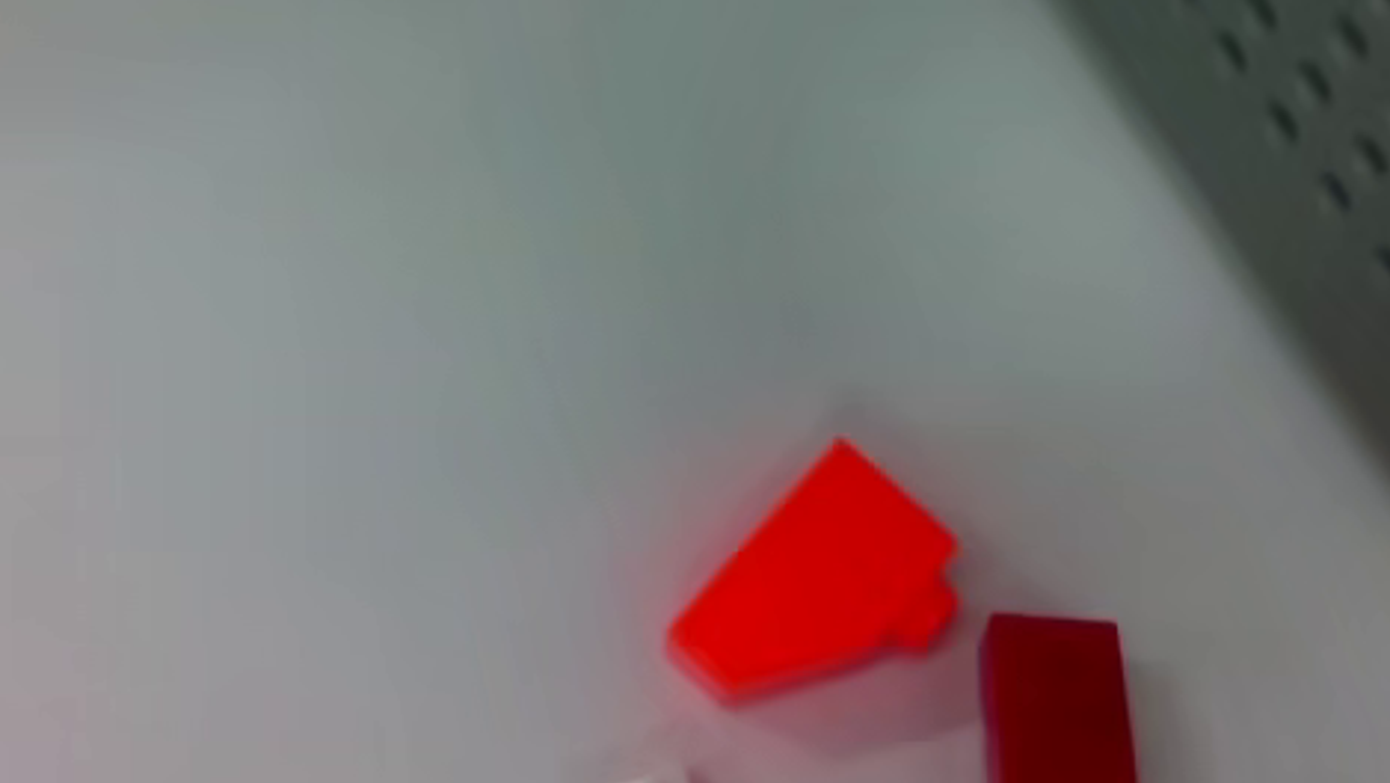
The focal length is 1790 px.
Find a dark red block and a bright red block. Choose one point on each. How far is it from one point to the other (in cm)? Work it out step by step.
Dark red block: pixel (1056, 737), depth ≈ 21.1 cm
Bright red block: pixel (816, 612), depth ≈ 21.9 cm
Difference in the image plane ≈ 3.0 cm
Depth difference = 21.9 − 21.1 = 0.8 cm
Straight-line distance = √(difference in the image plane² + depth difference²) = √(3.0² + 0.8²) = 3.1 cm
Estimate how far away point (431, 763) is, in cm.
21.9
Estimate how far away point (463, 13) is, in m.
0.26
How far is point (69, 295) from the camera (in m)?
0.24
